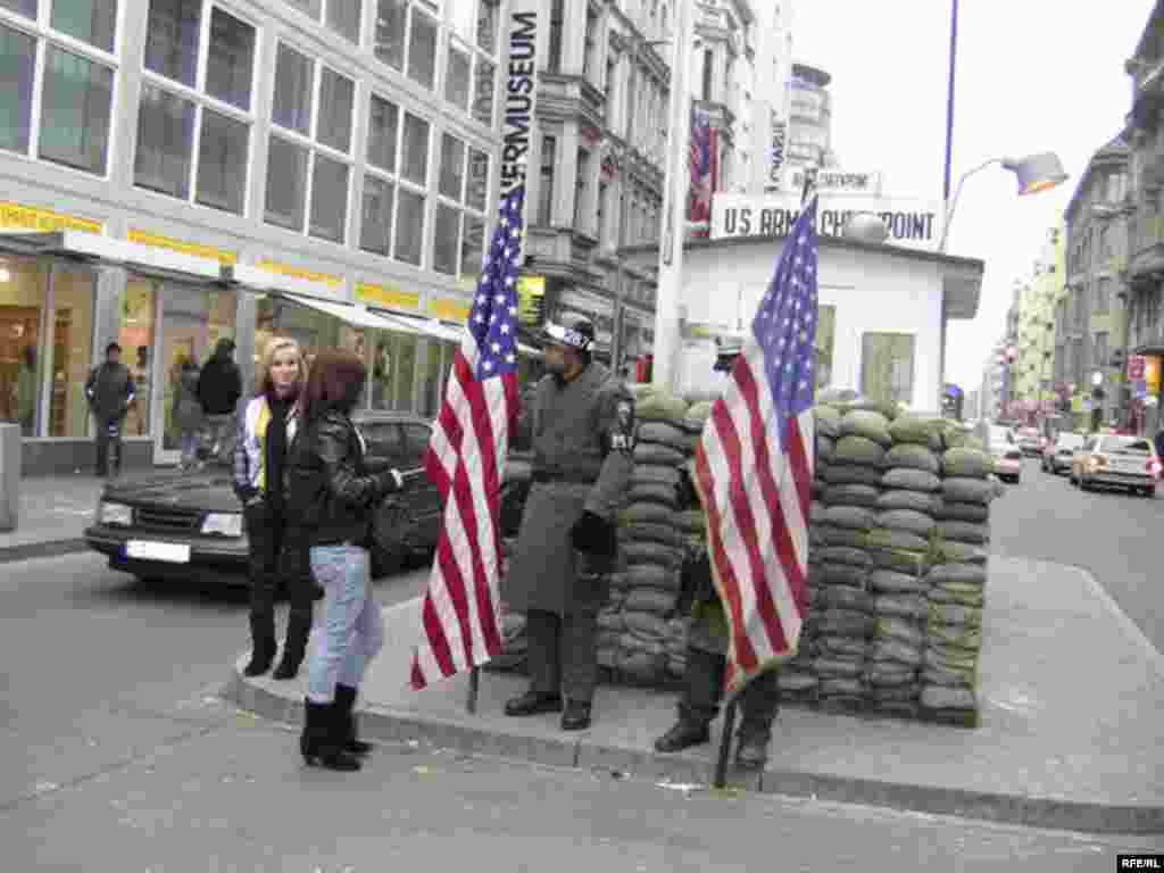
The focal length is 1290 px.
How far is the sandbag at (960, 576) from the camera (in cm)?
691.0
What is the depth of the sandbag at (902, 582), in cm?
693.8
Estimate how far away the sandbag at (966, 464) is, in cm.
711.7
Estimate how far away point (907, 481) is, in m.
7.016
